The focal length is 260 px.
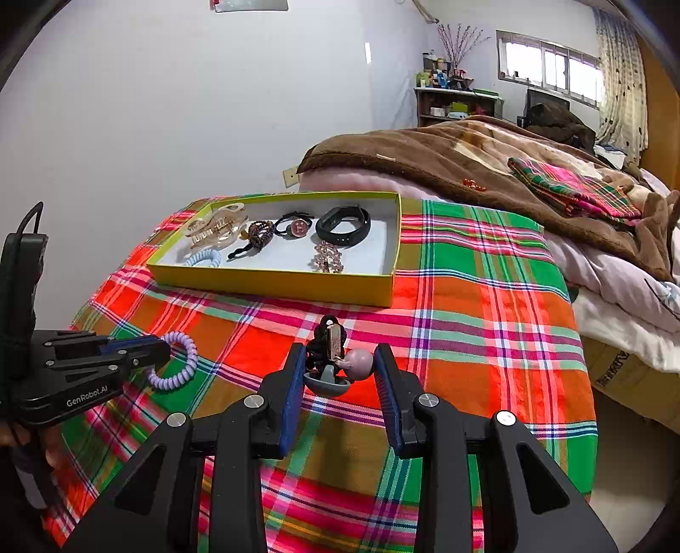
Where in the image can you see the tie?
(179, 362)

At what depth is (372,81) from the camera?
1344 millimetres

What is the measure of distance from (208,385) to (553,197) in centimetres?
65.9

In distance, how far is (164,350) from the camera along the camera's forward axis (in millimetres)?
175

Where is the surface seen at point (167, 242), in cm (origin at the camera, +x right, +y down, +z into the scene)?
(-22.0, -5.5, 28.2)

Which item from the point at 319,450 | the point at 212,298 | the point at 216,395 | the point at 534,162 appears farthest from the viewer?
the point at 534,162

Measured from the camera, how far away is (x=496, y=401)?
13.1 centimetres

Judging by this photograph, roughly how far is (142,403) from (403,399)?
0.668ft

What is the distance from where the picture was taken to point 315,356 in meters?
0.116

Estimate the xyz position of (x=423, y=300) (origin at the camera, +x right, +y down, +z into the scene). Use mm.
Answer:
(69, 12, 204)

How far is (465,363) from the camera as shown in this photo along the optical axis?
15.6 cm

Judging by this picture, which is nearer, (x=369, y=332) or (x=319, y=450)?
(x=319, y=450)

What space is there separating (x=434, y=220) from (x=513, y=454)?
0.286 meters

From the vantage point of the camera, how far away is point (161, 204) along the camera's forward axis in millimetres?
790

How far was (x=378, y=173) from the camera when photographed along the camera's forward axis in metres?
0.459

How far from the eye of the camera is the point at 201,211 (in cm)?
33.8

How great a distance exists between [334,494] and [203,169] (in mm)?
1098

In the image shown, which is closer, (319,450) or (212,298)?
(319,450)
